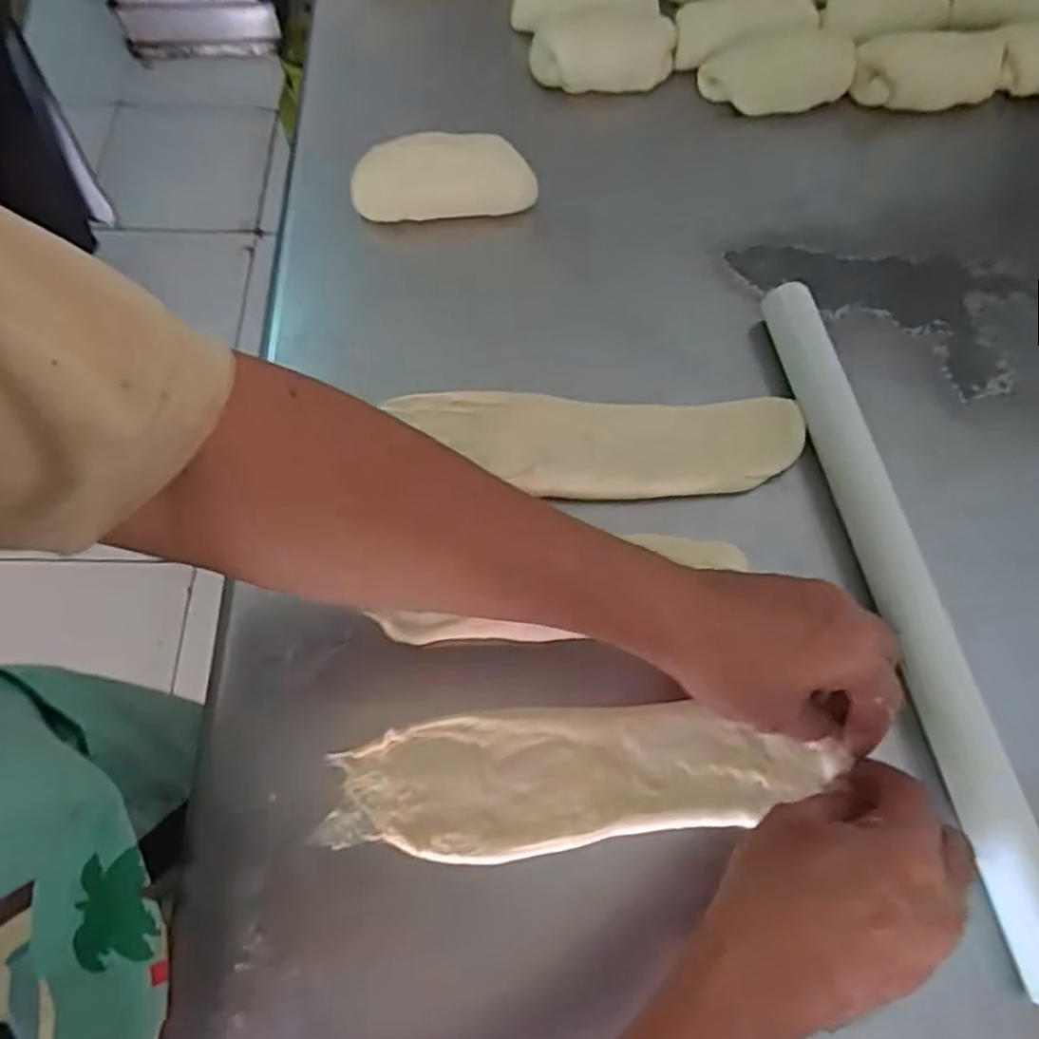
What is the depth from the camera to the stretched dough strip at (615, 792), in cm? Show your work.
Opposite edges: (317, 826), (851, 764)
True size across the view ≈ 27.8 cm
Size in pixels = √((851 - 317)² + (826 - 764)²) = 538 px
Focal length ≈ 720 px
Distance = focal length · true size / size in pixels = 720 · 27.8 / 538 = 37.2 cm
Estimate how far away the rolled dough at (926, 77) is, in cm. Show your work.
Opposite edges: (854, 73), (1001, 73)
True size across the view ≈ 11.8 cm
Size in pixels = 1001 - 854 = 147 px
Distance = focal length · true size / size in pixels = 720 · 11.8 / 147 = 57.8 cm
